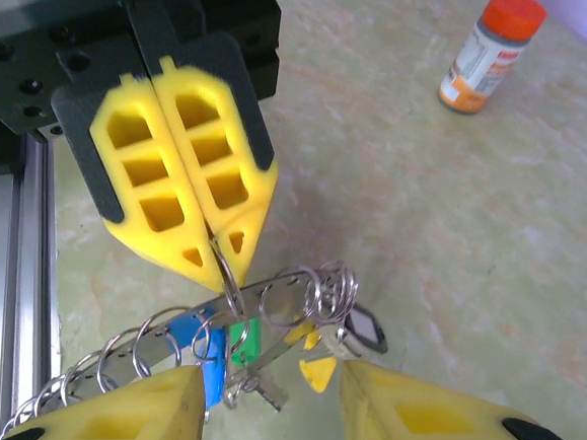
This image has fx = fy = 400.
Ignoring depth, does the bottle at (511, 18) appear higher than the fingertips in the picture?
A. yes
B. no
A.
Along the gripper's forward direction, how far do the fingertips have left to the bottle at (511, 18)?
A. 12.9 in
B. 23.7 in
A.
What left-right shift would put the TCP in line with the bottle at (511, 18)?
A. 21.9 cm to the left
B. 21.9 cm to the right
B.
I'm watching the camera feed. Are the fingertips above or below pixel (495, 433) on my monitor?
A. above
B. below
A.
